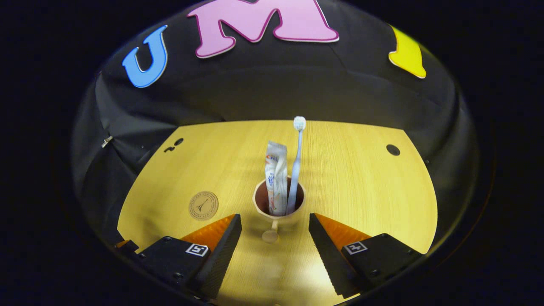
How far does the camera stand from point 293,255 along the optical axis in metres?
0.191

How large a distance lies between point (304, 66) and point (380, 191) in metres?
0.396

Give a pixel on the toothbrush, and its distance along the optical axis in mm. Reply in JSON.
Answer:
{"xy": [296, 161], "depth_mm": 194}

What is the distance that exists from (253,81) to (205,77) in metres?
0.151

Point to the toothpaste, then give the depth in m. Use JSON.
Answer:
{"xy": [276, 179], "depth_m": 0.186}

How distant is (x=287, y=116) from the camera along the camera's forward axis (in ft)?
1.475

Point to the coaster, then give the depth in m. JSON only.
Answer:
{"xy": [203, 205], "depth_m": 0.295}

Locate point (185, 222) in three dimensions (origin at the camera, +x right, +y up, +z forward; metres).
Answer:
(-0.223, -0.192, 0.260)

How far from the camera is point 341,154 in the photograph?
1.125 feet

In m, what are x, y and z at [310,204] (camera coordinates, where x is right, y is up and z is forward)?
(0.079, -0.115, 0.265)

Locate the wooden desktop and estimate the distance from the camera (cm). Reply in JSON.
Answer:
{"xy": [361, 179], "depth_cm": 27.9}

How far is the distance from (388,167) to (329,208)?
228 mm

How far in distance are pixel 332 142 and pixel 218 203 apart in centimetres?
36.7

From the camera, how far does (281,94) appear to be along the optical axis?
36.1 cm

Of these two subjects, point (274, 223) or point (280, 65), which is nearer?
point (274, 223)

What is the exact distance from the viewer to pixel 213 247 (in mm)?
74

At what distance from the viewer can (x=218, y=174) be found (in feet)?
1.185

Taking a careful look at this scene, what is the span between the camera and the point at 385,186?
0.247 m

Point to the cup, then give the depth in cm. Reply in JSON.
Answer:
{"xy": [260, 199], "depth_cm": 20.8}

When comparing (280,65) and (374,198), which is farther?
(280,65)

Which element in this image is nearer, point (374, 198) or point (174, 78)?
point (374, 198)

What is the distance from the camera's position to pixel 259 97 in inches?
15.10
